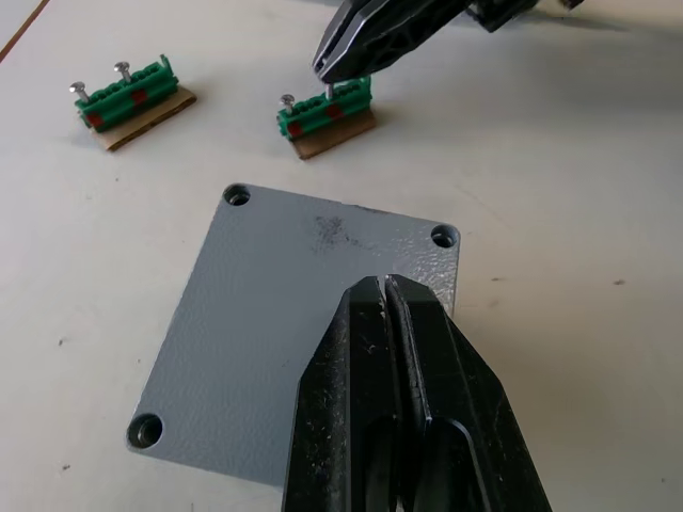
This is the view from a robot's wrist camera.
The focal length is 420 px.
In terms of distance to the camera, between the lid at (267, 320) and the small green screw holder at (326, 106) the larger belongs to the small green screw holder.
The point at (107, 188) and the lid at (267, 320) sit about 0.131 m from each other.
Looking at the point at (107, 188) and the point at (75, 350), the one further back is the point at (107, 188).
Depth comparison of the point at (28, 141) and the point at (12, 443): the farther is the point at (28, 141).
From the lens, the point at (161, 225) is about 0.183 m away.
